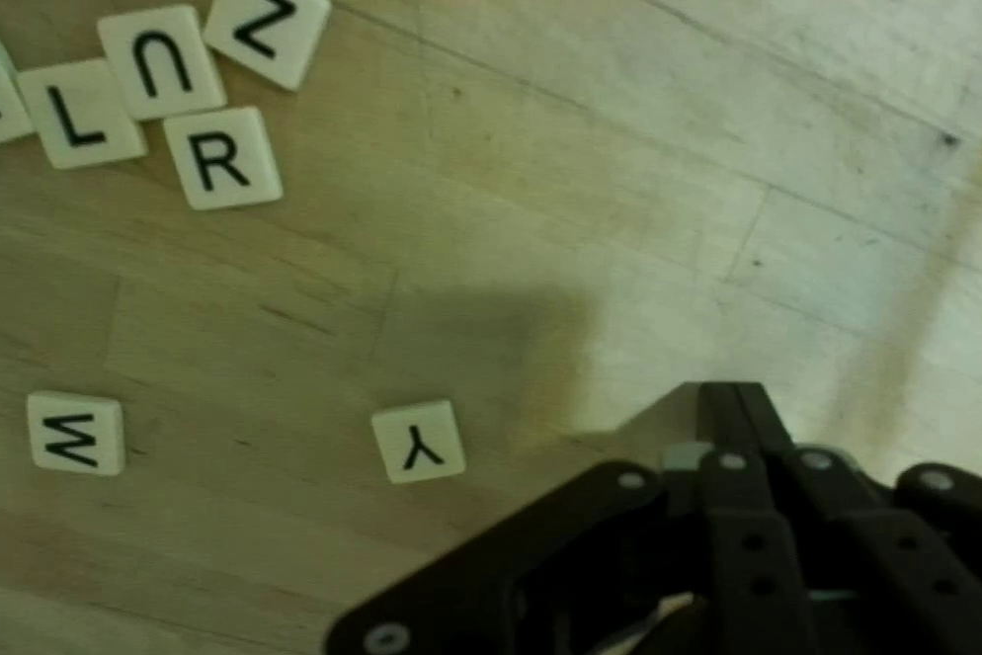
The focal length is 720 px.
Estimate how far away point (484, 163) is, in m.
0.153
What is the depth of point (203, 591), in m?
0.188
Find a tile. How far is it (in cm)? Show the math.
Location: (163, 67)
Opposite edges: (116, 78), (205, 47)
Size in the image = sqrt((205 - 116)^2 + (78 - 47)^2) = 94 px
Physical size ≈ 1.9 cm
Depth = focal length * physical size / size in the image = 720 * 1.9 / 94 = 14.6 cm
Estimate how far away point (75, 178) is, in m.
0.150
